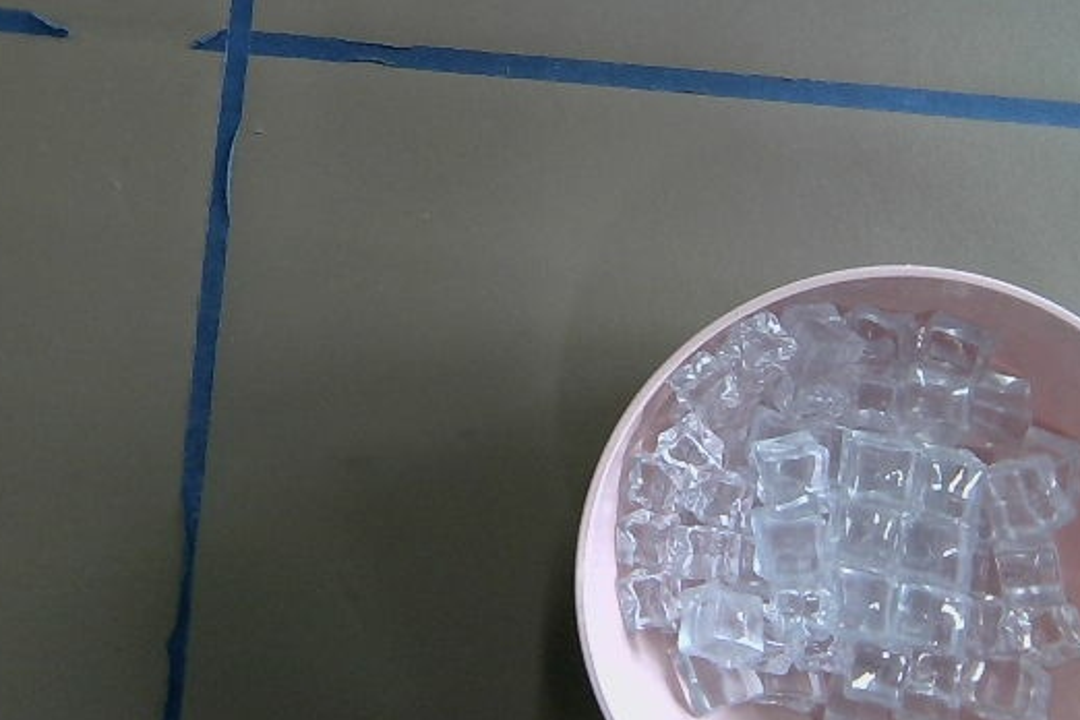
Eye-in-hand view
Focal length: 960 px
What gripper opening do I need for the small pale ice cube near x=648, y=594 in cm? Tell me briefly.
Looks like 2 centimeters.
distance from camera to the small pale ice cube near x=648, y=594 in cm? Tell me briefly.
Estimated at 35 centimeters.
